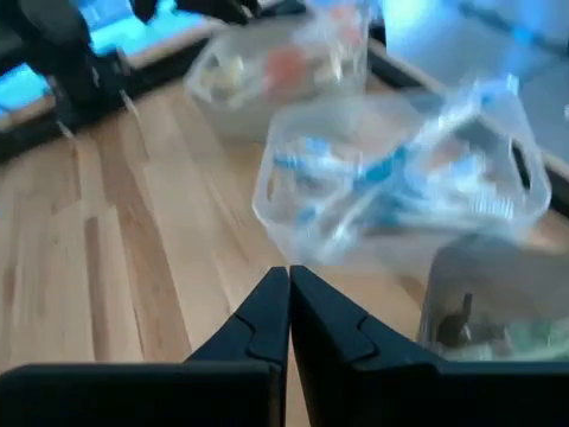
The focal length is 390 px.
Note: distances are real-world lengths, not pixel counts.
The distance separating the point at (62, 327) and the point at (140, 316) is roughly 0.085 m.
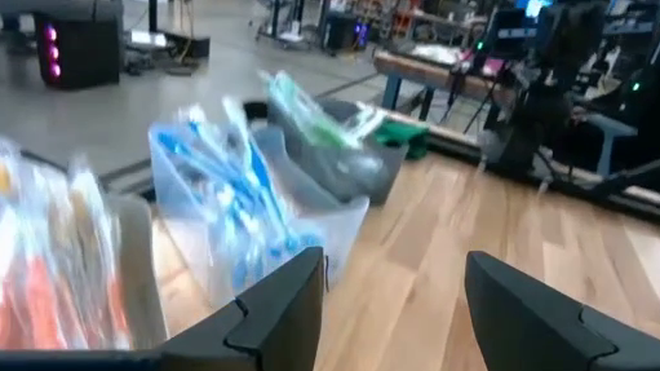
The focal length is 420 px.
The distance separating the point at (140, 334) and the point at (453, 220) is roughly 0.379 m.
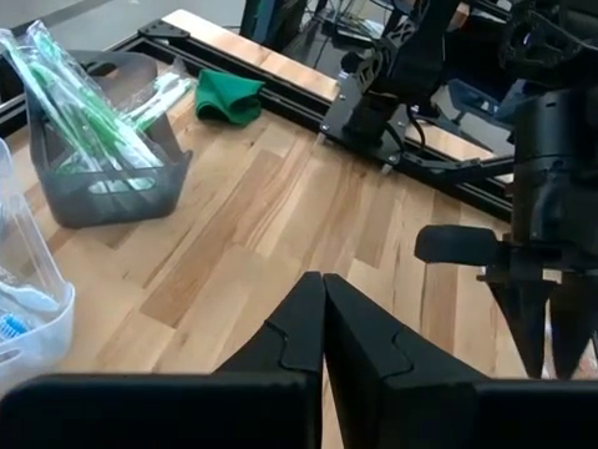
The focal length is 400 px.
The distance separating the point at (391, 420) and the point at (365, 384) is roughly 0.010 m.
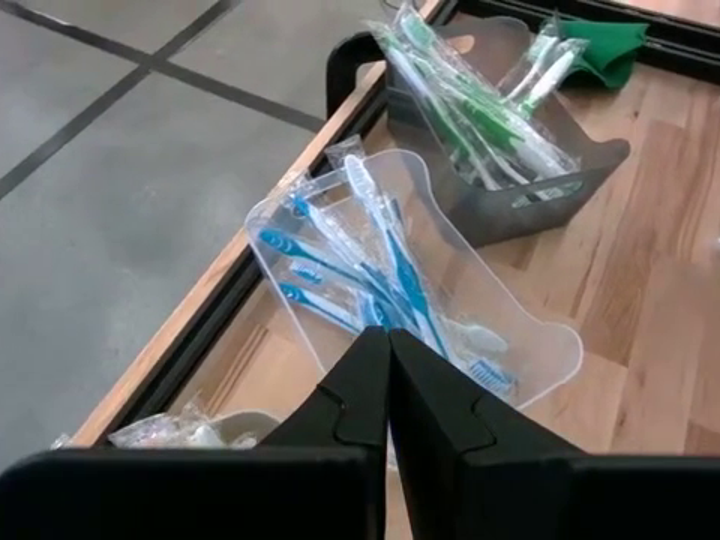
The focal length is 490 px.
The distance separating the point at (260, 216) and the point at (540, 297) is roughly 0.226 m.
